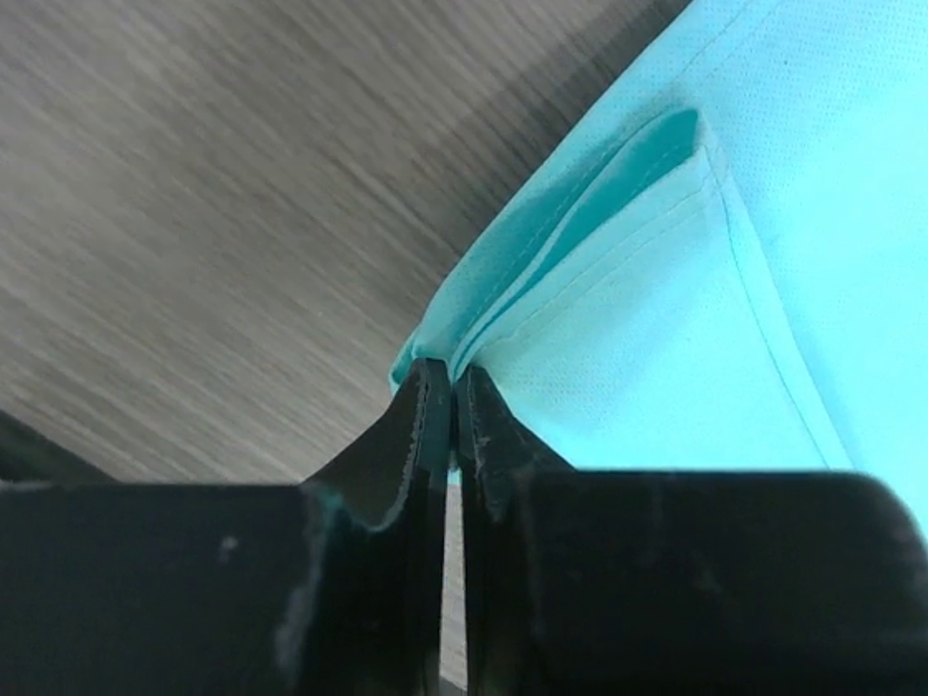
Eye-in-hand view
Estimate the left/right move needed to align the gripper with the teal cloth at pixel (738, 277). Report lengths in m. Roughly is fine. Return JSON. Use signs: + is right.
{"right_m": 0.08}
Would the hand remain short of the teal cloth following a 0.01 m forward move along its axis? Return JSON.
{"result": true}
